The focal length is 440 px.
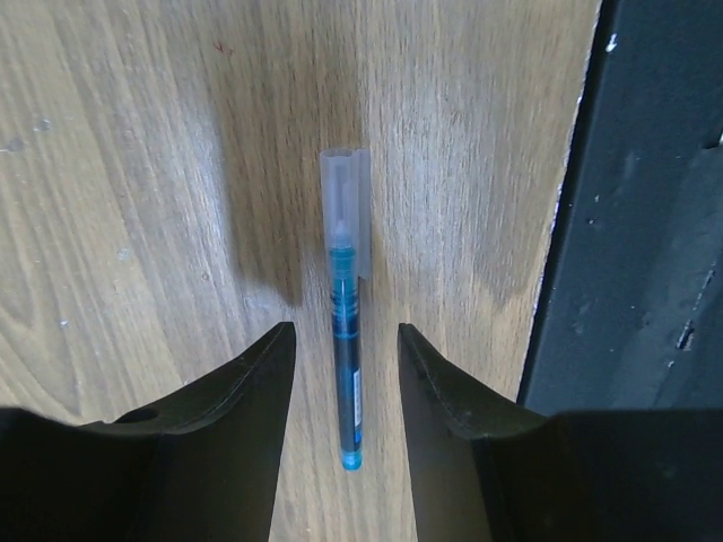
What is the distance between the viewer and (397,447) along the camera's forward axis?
20.6 centimetres

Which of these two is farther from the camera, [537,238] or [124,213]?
[537,238]

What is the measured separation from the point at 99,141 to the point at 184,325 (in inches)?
2.63

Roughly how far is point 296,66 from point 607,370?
0.579ft

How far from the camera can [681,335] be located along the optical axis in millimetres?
185

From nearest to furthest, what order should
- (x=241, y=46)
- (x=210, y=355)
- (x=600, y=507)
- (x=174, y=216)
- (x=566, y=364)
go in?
(x=600, y=507) → (x=241, y=46) → (x=174, y=216) → (x=210, y=355) → (x=566, y=364)

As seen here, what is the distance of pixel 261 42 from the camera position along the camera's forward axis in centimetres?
11.6

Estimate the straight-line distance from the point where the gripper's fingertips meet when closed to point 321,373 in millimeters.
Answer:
37

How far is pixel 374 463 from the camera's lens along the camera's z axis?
0.210 metres

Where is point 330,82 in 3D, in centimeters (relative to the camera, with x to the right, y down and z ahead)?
(-1.0, -5.4, 12.3)

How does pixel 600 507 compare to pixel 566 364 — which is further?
pixel 566 364

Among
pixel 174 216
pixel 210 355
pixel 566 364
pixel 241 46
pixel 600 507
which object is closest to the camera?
pixel 600 507

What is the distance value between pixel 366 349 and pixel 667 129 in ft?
0.417

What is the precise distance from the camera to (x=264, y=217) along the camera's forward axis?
0.142 meters

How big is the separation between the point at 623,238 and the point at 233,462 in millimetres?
152

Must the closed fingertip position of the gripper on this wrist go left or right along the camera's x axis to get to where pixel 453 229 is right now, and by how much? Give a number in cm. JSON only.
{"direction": "right", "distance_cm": 3.7}

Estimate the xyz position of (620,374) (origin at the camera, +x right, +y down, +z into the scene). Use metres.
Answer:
(0.114, 0.044, 0.196)

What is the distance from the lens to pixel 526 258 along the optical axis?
0.160 metres

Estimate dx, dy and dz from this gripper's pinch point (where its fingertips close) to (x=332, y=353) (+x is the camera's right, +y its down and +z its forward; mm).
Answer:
(-6, 12, 24)

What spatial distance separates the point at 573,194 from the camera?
150mm

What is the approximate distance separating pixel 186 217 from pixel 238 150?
0.091ft

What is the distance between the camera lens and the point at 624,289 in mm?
172

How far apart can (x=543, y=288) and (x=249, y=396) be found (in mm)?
125

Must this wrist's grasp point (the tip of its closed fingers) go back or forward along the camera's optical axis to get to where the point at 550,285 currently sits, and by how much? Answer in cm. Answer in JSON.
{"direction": "forward", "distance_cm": 2.0}

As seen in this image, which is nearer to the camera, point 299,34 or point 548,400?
point 299,34

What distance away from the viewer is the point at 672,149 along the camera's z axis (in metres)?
0.144

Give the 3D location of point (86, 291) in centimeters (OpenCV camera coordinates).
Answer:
(-9.4, 0.5, 14.8)
